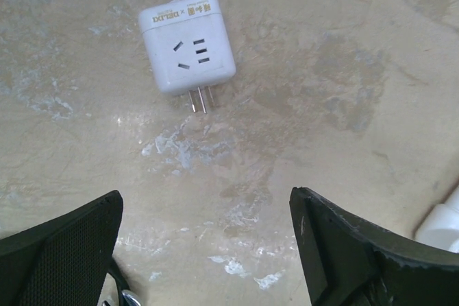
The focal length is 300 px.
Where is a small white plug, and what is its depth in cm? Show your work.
Pixel: (186, 44)
Edges: (152, 67), (229, 46)
Size in pixels = sqrt((229 - 152)^2 + (67 - 46)^2) = 80 px
Actual size ≈ 5.4 cm
Distance from the camera = focal length * actual size / size in pixels = 300 * 5.4 / 80 = 20.2 cm
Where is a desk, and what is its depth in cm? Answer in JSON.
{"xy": [356, 79], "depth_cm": 27.2}
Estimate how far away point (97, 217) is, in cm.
11.0
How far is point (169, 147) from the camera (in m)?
0.259
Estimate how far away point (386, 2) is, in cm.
26.8
